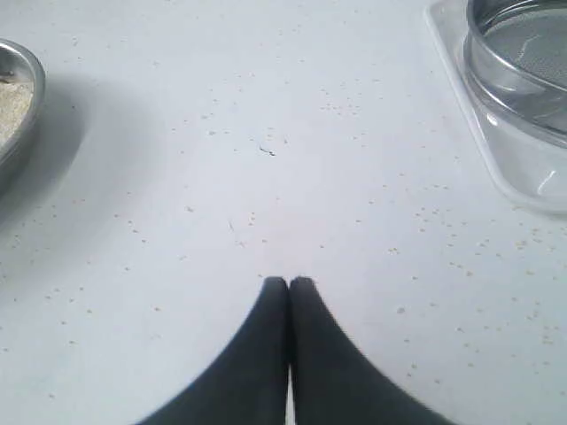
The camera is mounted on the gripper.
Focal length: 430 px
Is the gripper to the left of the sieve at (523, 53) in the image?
Yes.
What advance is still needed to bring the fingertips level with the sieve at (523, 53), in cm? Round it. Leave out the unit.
29
